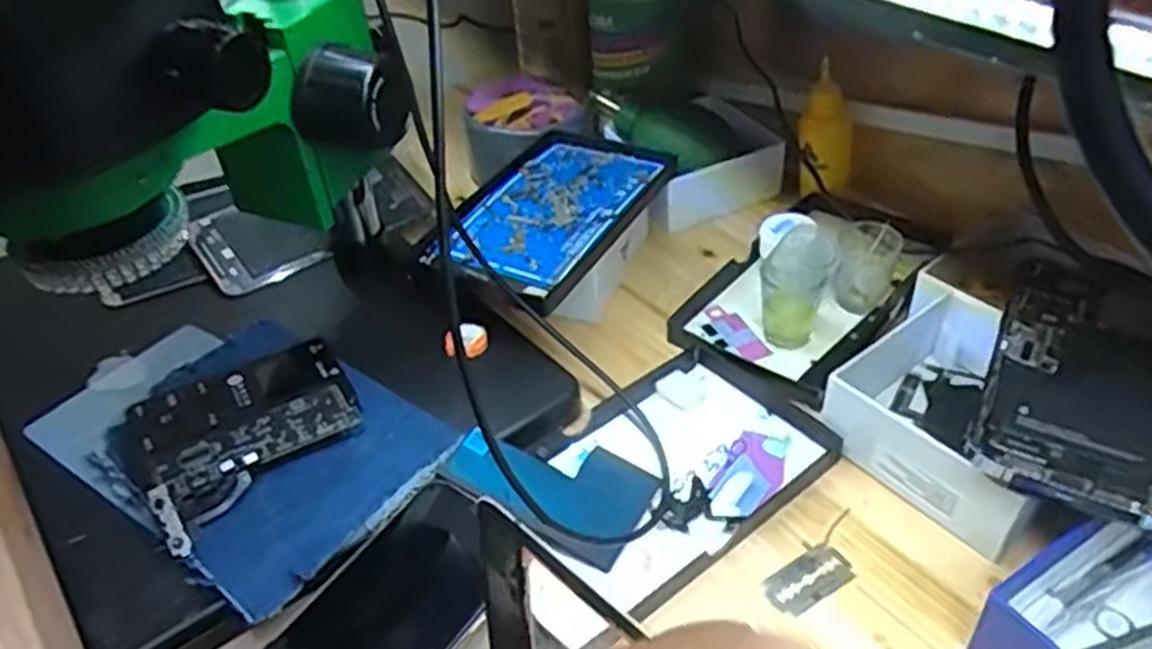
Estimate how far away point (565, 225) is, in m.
0.550
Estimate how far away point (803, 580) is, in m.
0.394
